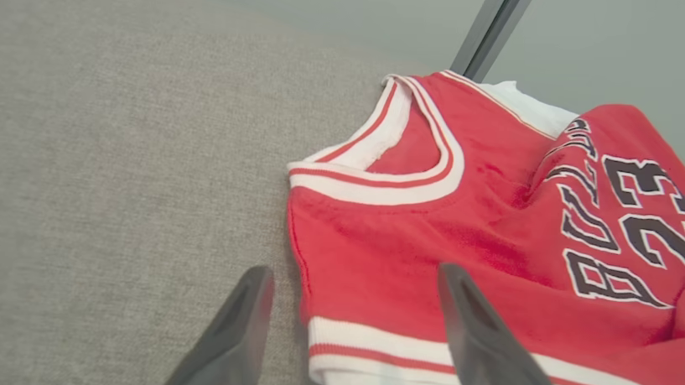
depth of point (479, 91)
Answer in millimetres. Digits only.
326
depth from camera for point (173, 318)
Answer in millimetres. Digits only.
128
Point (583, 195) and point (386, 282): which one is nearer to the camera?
point (386, 282)
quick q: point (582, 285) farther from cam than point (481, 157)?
no
